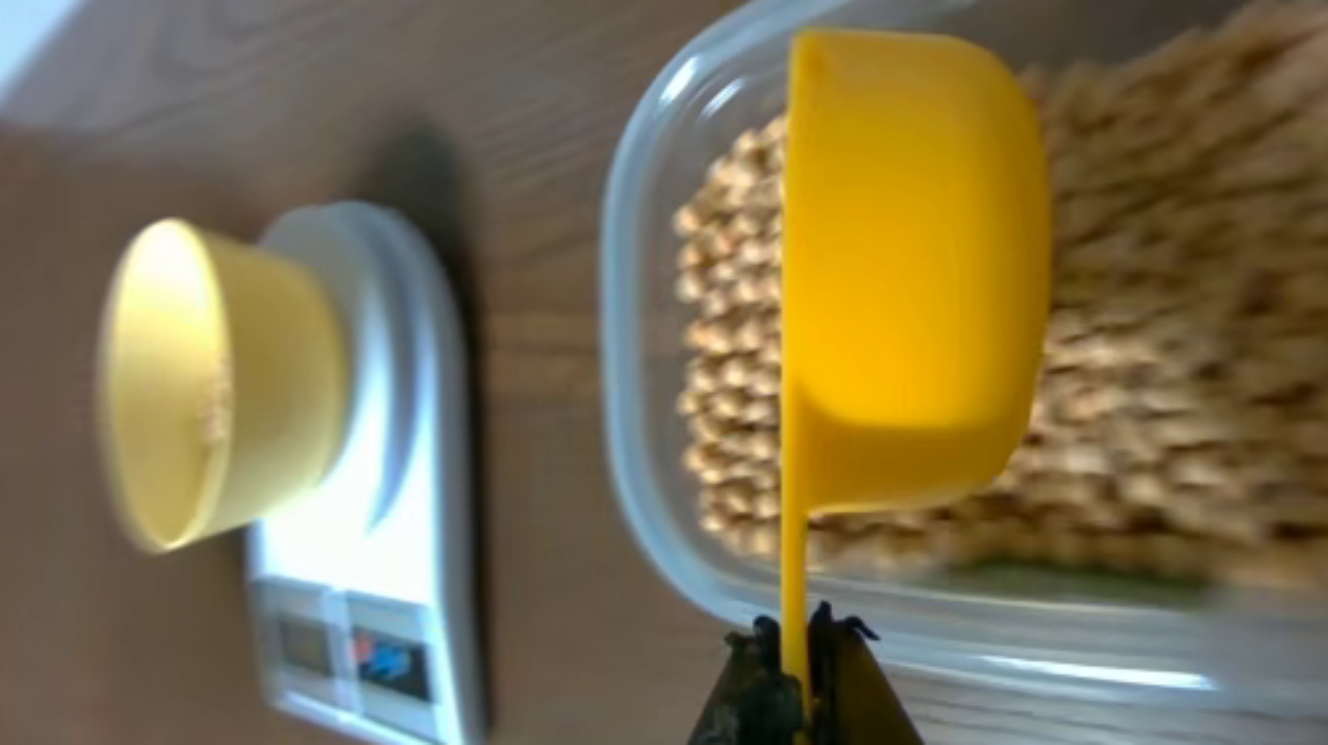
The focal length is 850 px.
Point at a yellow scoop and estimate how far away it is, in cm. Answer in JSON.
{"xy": [918, 179], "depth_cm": 9.3}
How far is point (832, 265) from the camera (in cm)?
9.1
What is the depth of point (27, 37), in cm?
71.2
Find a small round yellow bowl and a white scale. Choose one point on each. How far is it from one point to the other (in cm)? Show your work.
Small round yellow bowl: pixel (181, 335), depth: about 34.7 cm
White scale: pixel (359, 555), depth: about 33.9 cm
Difference across the image: about 11.8 cm
Depth difference = 34.7 - 33.9 = 0.8 cm
Distance = sqrt(difference across the image^2 + depth difference^2) = sqrt(11.8^2 + 0.8^2) = 11.8 cm
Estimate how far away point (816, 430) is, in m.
0.092
